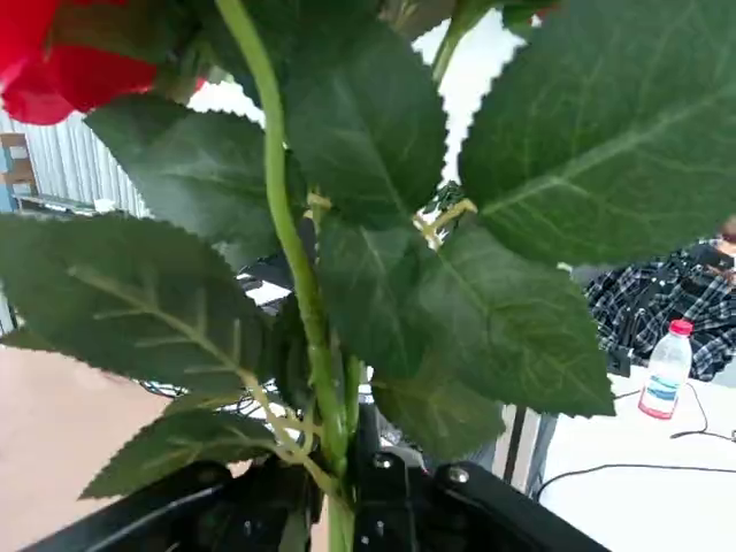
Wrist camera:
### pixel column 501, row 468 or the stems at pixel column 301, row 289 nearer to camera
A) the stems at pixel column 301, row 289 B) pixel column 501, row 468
A)

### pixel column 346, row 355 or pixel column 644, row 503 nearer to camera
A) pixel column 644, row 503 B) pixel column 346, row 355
B)

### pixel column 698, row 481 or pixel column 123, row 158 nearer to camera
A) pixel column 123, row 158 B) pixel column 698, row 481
A)

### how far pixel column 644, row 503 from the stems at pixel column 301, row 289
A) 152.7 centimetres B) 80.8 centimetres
B)

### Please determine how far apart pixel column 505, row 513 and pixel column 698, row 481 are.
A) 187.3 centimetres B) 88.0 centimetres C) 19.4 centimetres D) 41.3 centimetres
B)

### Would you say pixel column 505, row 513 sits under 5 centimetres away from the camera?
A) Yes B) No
B)

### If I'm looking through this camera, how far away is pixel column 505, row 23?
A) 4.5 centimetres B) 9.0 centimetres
B)

